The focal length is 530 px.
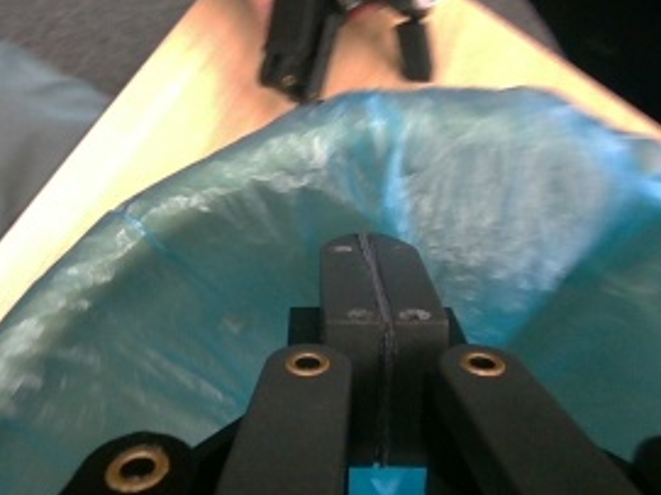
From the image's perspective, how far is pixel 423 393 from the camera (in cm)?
8.3

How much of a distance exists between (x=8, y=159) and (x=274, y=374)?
0.353 m

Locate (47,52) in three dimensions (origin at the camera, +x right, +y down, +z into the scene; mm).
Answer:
(-570, -394, 1051)

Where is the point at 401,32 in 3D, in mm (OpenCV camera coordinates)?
(48, -145, 358)

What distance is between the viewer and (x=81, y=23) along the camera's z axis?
108.9 cm

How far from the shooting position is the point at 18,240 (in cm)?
26.2

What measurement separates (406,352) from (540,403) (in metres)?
0.023

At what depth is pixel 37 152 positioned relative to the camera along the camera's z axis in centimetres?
35.5

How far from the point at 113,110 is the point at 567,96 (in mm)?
342

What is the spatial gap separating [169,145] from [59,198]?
6.7 centimetres

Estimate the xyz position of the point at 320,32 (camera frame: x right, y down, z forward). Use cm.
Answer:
(-0.5, -11.6, 28.5)

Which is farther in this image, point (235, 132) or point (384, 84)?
point (384, 84)

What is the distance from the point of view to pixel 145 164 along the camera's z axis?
11.67 inches

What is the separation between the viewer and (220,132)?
31.9 centimetres

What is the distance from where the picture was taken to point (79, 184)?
0.920 ft

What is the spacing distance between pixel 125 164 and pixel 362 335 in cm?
25.0

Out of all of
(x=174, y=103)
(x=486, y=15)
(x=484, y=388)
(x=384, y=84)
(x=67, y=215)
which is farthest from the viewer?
(x=486, y=15)

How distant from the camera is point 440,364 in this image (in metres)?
0.072

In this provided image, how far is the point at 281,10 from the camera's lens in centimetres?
27.5

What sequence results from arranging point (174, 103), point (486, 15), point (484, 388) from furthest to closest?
point (486, 15)
point (174, 103)
point (484, 388)

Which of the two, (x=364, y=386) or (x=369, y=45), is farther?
(x=369, y=45)

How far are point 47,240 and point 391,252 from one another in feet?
0.718

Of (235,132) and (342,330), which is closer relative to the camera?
(342,330)
